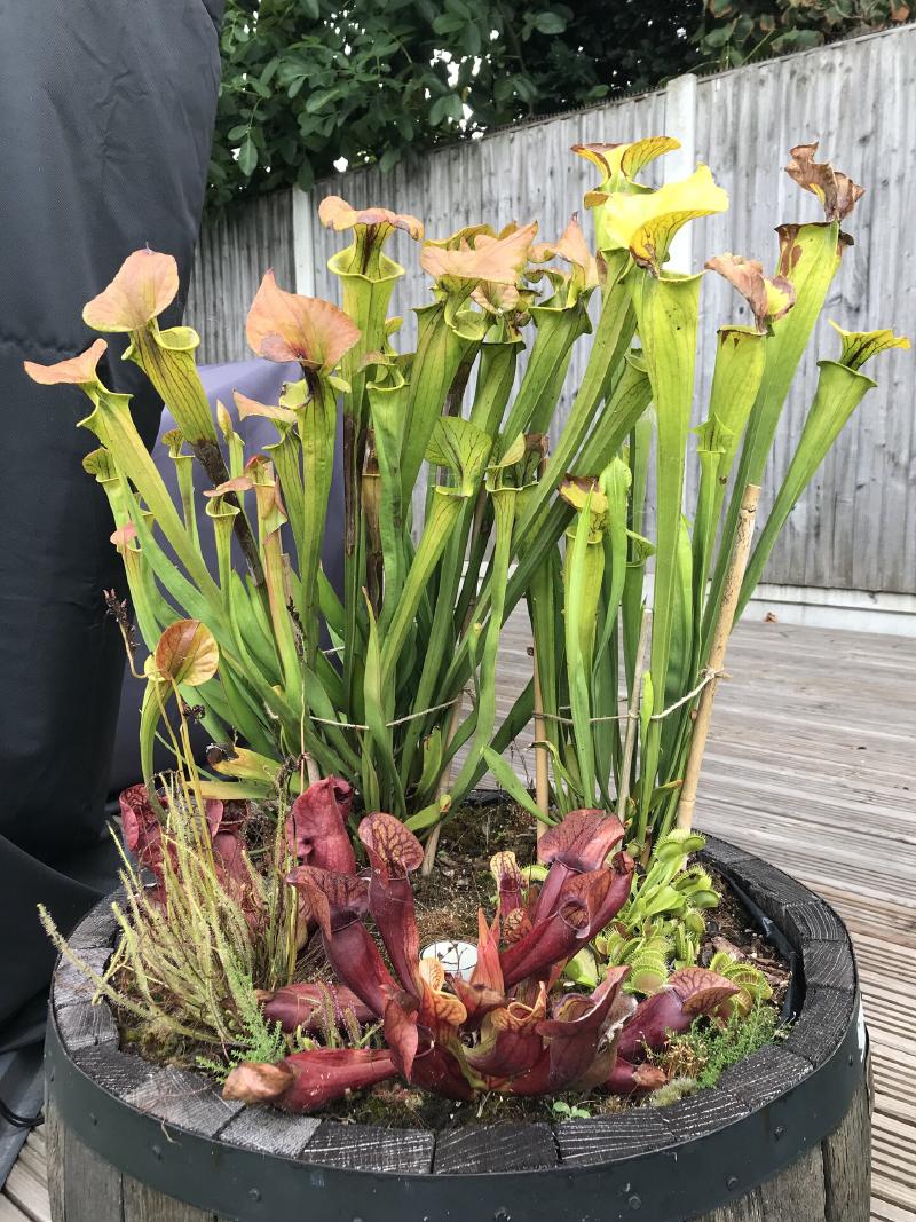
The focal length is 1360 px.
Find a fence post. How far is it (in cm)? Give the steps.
Pixel: (681, 156)
Edge pixels: (679, 77), (681, 270)
Size in the image = √((681 - 679)² + (270 - 77)²) = 193 px
Actual size ≈ 65.5 cm
Depth = focal length × actual size / size in the image = 1360 × 65.5 / 193 = 461.6 cm
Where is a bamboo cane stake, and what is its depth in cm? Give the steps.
Pixel: (717, 655)
Edge pixels: (680, 826), (753, 485)
Size in the image = √((753 - 680)² + (826 - 485)²) = 349 px
Actual size ≈ 31.5 cm
Depth = focal length × actual size / size in the image = 1360 × 31.5 / 349 = 122.8 cm
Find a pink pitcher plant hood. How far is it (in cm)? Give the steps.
Pixel: (298, 329)
Edge pixels: (250, 309), (349, 348)
Size in the image = √((349 - 250)² + (348 - 309)²) = 106 px
Actual size ≈ 8.1 cm
Depth = focal length × actual size / size in the image = 1360 × 8.1 / 106 = 103.9 cm
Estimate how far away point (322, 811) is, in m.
1.137
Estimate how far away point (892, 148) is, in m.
4.097
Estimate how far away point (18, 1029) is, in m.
1.572
